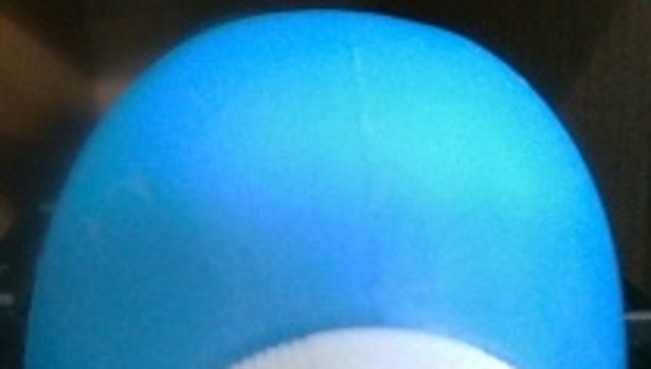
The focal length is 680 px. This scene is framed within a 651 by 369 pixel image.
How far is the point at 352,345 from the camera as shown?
61 millimetres

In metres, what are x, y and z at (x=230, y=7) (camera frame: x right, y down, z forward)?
(-0.030, -0.056, 0.214)

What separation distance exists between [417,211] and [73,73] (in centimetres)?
14.8

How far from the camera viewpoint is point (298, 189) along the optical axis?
0.07m

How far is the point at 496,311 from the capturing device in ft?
0.23

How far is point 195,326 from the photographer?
0.06m

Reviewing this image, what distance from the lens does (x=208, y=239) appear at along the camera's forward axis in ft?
0.21

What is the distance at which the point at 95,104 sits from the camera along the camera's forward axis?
0.672 feet

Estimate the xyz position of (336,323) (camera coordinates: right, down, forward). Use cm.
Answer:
(0.1, 1.3, 6.5)

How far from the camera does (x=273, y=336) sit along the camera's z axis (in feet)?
0.21

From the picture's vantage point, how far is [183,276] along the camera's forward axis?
64mm

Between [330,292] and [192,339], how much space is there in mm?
14

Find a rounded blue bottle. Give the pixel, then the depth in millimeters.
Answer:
(323, 211), 66 millimeters
